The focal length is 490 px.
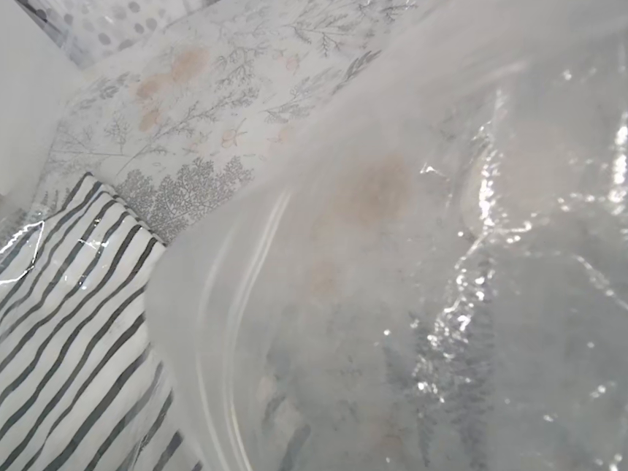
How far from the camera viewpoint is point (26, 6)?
47.0cm

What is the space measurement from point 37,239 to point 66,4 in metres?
0.24

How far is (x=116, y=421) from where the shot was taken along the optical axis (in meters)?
0.27

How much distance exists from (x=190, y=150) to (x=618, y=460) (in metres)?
0.29

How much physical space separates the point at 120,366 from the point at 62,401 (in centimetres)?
4.7

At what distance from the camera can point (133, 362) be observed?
28.5cm

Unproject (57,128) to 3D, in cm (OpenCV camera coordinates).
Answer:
(-24.1, -9.3, 44.2)

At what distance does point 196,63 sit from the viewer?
1.323 ft

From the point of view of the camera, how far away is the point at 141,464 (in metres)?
0.25

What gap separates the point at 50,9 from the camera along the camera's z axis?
473mm

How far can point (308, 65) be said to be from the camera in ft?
1.14

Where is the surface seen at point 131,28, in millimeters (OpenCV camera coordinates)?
(-180, -190, 467)

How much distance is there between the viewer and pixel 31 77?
428 mm

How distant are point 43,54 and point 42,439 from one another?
33.1cm

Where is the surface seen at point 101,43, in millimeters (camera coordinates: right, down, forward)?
(-214, -180, 477)

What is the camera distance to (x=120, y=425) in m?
0.27
